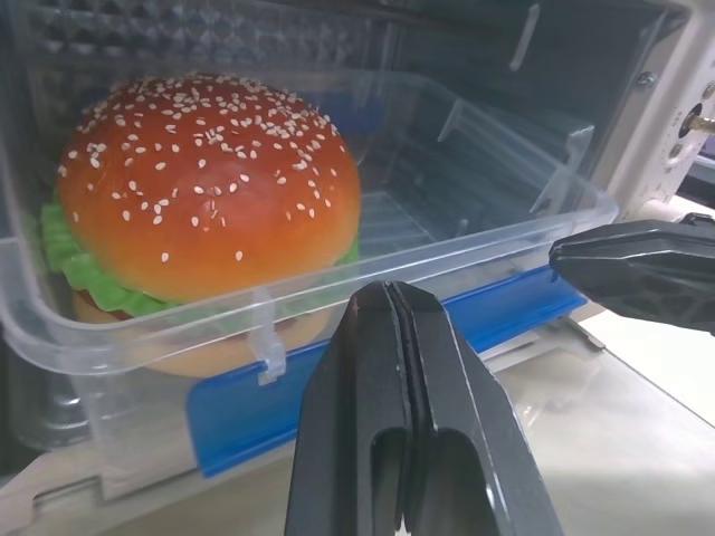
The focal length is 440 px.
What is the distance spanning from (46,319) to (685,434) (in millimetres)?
281

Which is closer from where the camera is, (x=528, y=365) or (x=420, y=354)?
(x=420, y=354)

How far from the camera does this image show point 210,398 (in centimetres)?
11.1

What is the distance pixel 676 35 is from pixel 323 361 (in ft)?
0.690

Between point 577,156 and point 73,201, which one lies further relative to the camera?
point 577,156

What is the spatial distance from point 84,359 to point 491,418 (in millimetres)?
80

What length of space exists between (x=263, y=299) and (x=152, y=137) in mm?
73

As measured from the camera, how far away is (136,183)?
0.439ft

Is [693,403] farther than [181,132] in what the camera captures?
Yes

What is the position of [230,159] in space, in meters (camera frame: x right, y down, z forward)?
(-0.042, -0.036, 0.144)

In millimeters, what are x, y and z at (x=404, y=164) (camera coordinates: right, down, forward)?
(34, -76, 320)

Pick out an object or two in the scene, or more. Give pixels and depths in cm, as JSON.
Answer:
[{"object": "blue clip strip", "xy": [509, 315], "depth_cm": 18.7}, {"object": "sesame-bun burger", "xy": [209, 190], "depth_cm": 13.7}]

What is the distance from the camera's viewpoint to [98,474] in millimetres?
136

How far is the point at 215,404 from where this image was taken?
111mm

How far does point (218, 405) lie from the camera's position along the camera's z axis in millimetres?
112

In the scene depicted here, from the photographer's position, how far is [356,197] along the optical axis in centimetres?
18.4

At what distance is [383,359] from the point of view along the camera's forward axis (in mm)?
68

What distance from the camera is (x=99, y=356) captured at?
92mm
